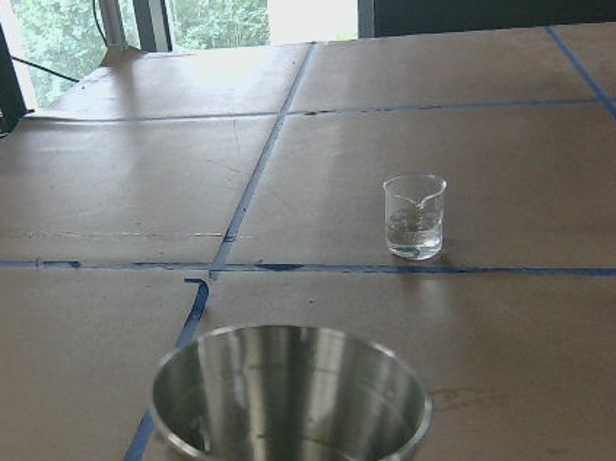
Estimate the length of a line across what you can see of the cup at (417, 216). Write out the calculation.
Real size ≈ 4.5 cm
Opposite edges: (386, 216), (443, 216)
Size in pixels = 443 − 386 = 57 px
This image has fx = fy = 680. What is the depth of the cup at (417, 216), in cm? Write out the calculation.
Depth = focal length × real size / size in pixels = 680 × 4.5 / 57 = 53.7 cm
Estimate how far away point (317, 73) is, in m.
1.076
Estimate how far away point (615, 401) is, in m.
0.401
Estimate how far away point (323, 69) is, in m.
1.097
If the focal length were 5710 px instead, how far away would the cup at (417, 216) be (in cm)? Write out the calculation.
Depth = focal length × real size / size in pixels = 5710 × 4.5 / 57 = 450.8 cm
